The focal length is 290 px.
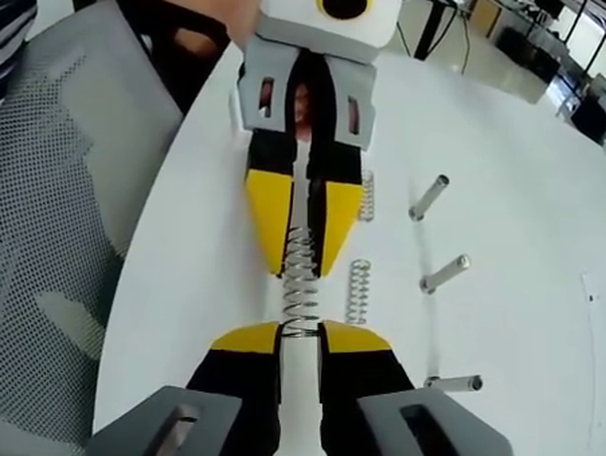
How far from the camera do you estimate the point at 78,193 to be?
18.2 centimetres

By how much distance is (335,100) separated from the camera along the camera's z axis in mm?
141

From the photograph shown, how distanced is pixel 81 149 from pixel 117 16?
0.14m

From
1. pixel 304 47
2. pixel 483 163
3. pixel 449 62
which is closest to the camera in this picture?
pixel 304 47

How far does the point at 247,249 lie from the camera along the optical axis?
23.1cm

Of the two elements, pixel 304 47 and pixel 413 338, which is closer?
pixel 304 47

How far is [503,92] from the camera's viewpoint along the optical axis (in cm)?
49.4

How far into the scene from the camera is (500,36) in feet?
9.60

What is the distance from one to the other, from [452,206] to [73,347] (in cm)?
39.7

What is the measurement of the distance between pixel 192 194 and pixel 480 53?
4.23 m

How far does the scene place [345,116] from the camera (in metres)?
0.14

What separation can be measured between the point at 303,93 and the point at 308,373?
19.0 cm

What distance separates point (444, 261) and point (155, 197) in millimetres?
282

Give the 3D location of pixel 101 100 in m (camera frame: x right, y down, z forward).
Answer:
(-0.183, -0.112, 0.191)

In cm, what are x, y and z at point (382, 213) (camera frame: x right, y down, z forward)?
(7.7, -1.3, 26.8)

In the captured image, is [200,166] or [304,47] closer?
[304,47]

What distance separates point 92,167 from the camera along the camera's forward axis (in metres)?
0.19

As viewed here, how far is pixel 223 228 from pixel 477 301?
0.25m

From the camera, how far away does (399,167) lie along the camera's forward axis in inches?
11.96

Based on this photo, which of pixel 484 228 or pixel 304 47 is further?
pixel 484 228

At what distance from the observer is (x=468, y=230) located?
274 millimetres

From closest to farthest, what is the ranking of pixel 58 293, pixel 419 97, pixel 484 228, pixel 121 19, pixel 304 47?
pixel 304 47, pixel 58 293, pixel 121 19, pixel 484 228, pixel 419 97

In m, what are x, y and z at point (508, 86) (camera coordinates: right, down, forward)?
(2.439, -1.553, 2.369)
